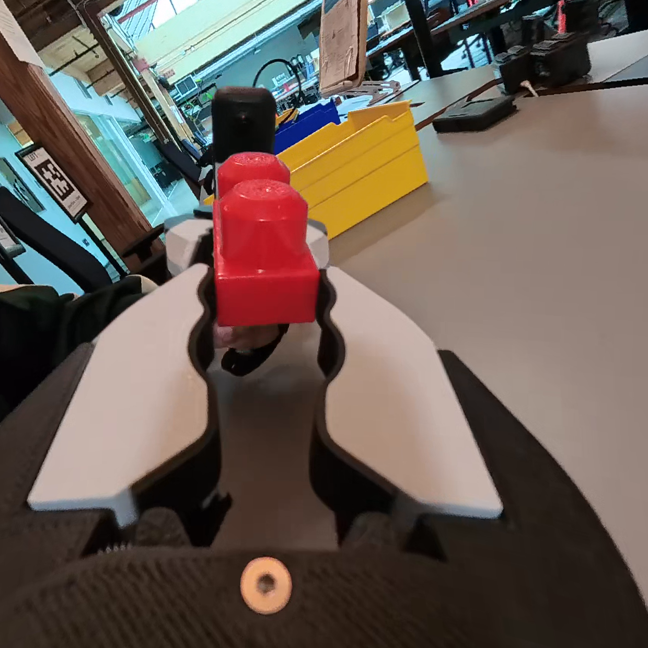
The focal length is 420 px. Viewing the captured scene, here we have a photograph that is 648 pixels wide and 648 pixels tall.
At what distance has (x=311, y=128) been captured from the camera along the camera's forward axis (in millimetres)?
881

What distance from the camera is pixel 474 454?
7.7 centimetres

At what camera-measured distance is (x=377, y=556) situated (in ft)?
0.187

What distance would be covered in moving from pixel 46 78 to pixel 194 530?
6.811ft

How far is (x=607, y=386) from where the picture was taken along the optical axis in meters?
0.222

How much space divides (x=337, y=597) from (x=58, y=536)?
0.038 m

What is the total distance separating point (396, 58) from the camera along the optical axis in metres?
4.737

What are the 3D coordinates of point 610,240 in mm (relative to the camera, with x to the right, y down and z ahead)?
(187, -59, 306)

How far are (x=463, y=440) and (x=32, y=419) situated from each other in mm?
77

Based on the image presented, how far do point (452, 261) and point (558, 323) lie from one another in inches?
4.76

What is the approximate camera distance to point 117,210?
1.750 metres

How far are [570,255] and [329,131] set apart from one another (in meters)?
0.472

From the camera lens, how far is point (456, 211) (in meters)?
0.446

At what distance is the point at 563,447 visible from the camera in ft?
0.679

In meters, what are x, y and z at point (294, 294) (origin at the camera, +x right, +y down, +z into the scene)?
(-0.009, -0.010, 0.124)

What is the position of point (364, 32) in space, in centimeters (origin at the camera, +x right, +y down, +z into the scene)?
(10.1, -77.8, 107.9)

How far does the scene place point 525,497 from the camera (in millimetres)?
72
